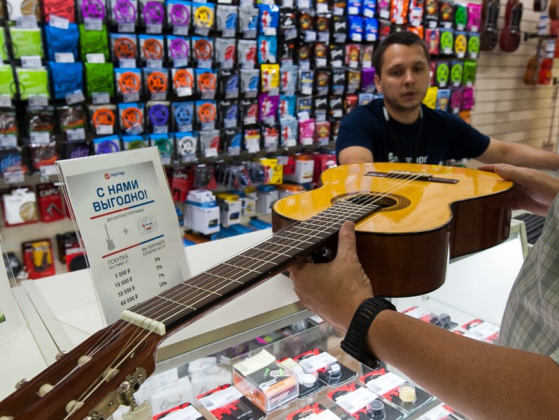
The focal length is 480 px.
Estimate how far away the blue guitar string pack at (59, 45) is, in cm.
247.5
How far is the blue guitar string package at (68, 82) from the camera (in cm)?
252.3
